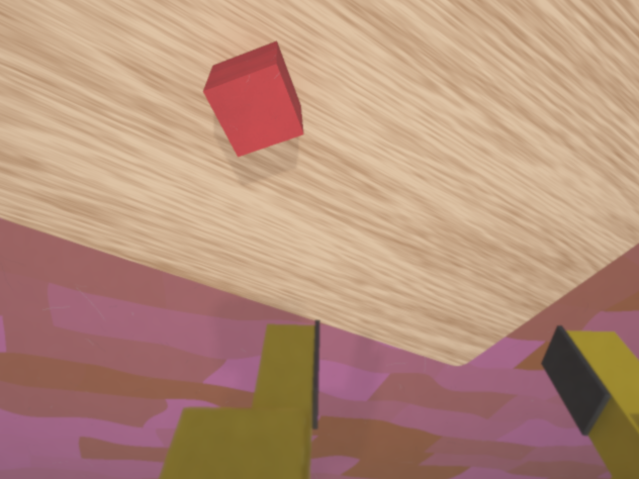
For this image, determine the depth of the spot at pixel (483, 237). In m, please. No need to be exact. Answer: 0.31m
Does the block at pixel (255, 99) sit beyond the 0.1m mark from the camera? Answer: yep
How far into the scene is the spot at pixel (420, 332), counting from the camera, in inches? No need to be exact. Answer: 15in
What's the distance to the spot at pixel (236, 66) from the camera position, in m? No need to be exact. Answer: 0.20m
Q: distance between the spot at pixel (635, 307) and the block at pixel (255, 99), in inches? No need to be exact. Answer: 16in
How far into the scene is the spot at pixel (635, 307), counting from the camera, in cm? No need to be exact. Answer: 38cm
